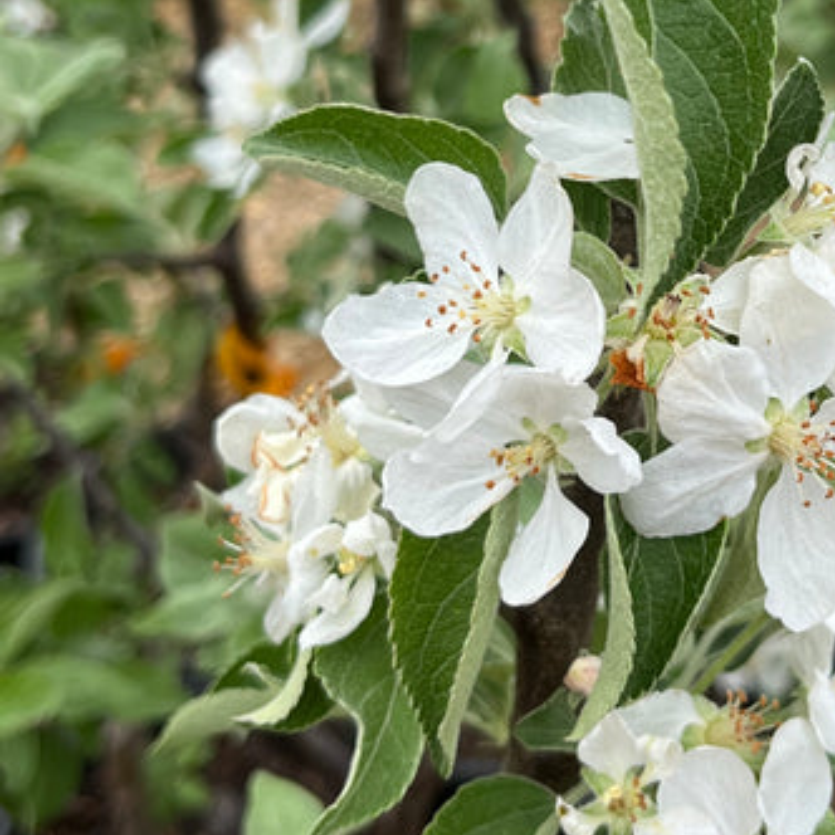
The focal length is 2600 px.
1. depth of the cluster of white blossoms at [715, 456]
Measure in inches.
about 15.6 in
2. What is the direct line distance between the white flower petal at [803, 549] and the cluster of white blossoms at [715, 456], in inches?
about 1.0 in
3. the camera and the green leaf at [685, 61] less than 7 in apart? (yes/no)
no
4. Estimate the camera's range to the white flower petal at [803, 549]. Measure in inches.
about 16.2 in
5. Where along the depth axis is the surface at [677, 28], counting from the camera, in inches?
about 15.4 in
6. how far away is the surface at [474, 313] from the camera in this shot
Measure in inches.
about 15.9 in
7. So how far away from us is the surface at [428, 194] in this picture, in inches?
about 16.1 in
